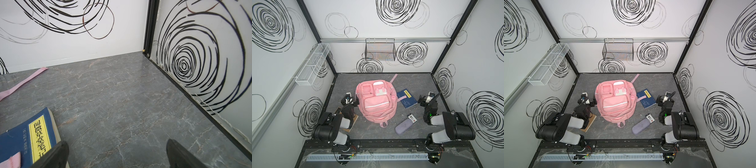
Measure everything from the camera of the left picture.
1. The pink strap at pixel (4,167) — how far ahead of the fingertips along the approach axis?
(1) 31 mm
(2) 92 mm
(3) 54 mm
(1) 31 mm
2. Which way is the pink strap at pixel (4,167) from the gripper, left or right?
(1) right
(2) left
(2) left
